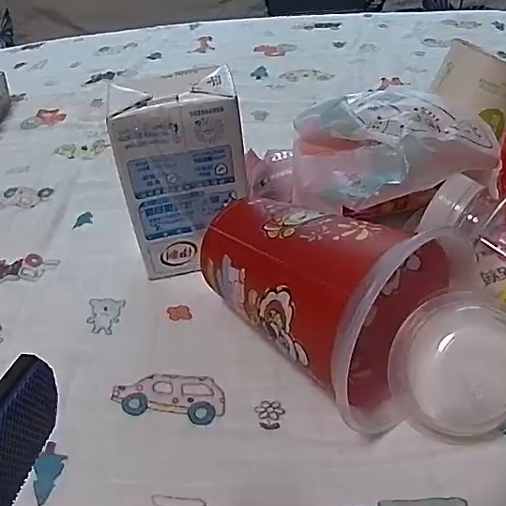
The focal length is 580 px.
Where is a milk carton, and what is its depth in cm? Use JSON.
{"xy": [174, 131], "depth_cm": 27.0}
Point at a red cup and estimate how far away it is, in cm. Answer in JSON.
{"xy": [330, 288], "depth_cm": 21.4}
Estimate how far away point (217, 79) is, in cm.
28.3
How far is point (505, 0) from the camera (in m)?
1.221
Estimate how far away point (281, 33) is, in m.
0.647
